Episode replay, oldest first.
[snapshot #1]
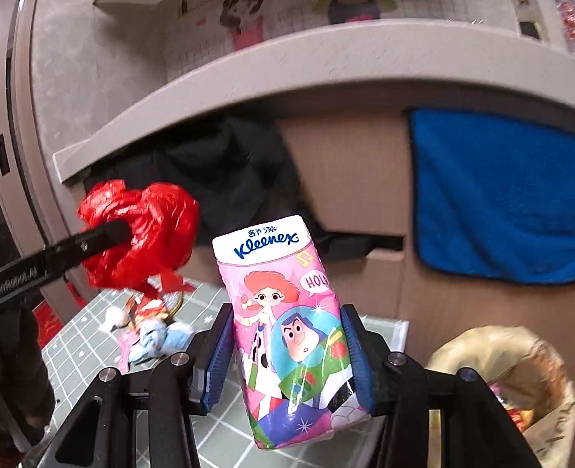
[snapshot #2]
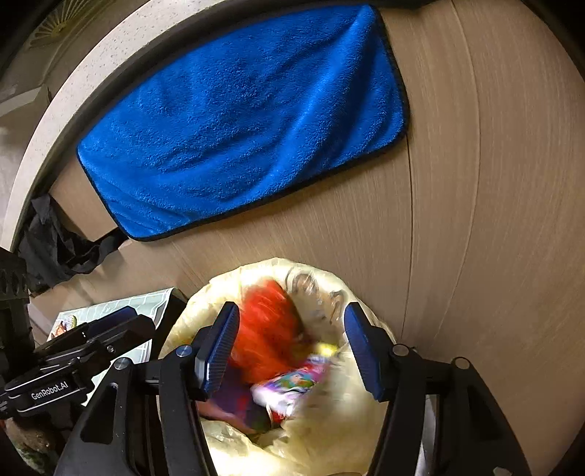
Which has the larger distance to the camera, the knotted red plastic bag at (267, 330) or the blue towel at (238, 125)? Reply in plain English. Between the knotted red plastic bag at (267, 330) and the blue towel at (238, 125), the one lying at greater depth is the knotted red plastic bag.
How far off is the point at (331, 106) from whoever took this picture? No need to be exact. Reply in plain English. The point at (331, 106) has a depth from the camera of 16 cm.
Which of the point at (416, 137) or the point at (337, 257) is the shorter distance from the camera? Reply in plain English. Looking at the point at (416, 137) and the point at (337, 257), what sits nearer the lens is the point at (416, 137).
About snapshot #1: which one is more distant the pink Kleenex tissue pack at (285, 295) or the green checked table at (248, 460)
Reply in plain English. Between the pink Kleenex tissue pack at (285, 295) and the green checked table at (248, 460), the one lying at greater depth is the green checked table.
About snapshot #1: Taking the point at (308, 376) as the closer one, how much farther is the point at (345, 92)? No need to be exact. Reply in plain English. The offset in depth of the point at (345, 92) relative to the point at (308, 376) is 12 cm.
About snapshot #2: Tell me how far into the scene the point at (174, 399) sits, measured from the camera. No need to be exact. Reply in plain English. Along the camera's viewing axis, the point at (174, 399) is 5 cm out.
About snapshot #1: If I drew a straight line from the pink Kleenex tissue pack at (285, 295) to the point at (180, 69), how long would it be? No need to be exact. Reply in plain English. As the crow flies, the pink Kleenex tissue pack at (285, 295) to the point at (180, 69) is 116 cm.
